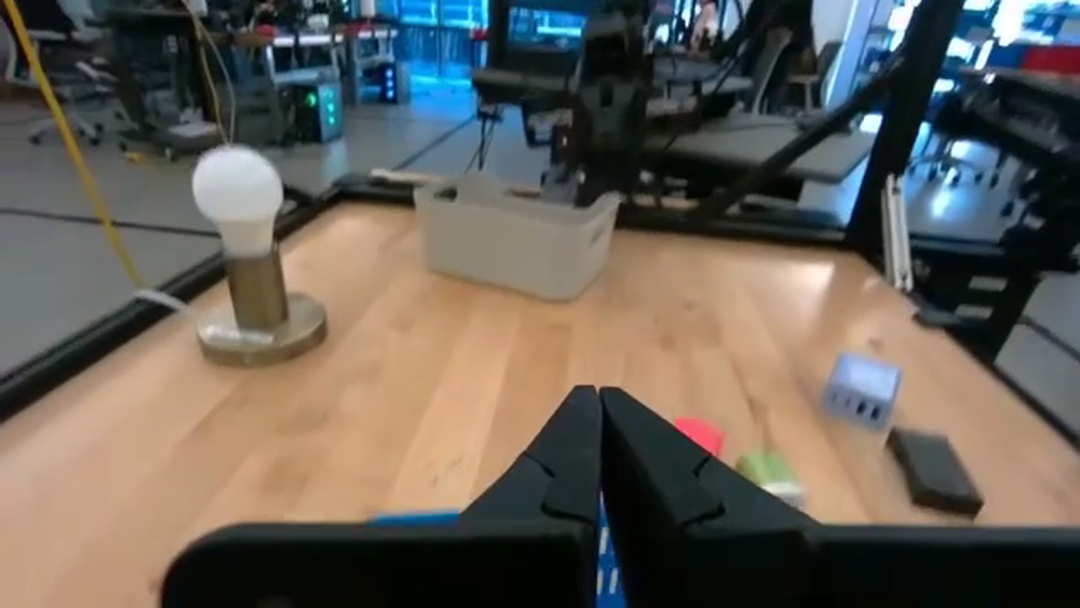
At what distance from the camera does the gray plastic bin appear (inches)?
21.5 inches.
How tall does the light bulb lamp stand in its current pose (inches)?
5.8 inches.
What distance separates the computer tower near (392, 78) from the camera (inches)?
201.1 inches.
